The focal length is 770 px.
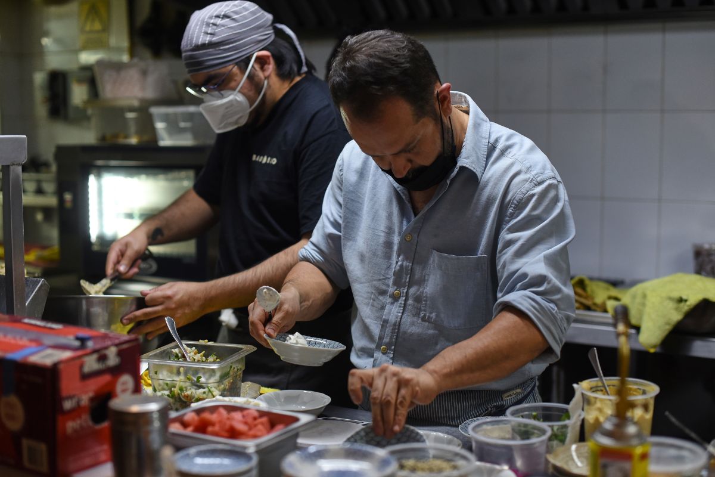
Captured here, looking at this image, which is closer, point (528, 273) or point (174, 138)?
point (528, 273)

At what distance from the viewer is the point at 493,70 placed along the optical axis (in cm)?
340

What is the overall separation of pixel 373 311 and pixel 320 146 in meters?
0.70

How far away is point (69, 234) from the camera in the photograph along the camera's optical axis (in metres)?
3.58

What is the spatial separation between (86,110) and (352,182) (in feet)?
9.76

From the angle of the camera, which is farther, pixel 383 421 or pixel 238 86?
pixel 238 86

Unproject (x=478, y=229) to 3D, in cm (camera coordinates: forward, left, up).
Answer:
(172, -27, 2)

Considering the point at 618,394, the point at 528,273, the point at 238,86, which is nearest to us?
the point at 618,394

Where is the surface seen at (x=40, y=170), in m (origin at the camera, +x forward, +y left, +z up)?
(4.48, 1.84, 0.39)

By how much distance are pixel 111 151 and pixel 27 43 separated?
1617 mm

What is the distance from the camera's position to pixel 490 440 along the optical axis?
1.31m

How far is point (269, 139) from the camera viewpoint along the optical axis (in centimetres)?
244

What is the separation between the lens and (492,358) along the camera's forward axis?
1.50 metres

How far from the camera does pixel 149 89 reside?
362 cm

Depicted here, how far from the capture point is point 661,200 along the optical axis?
311cm

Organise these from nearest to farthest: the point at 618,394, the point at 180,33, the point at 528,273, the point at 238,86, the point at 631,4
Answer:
1. the point at 618,394
2. the point at 528,273
3. the point at 238,86
4. the point at 631,4
5. the point at 180,33

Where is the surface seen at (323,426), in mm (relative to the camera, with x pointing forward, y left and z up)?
(1568, 69, -383)

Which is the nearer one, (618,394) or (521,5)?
(618,394)

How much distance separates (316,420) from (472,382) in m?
0.34

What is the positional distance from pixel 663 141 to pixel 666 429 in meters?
1.13

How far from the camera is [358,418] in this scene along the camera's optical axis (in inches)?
65.7

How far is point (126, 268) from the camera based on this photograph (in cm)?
249

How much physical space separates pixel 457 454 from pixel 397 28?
267 cm
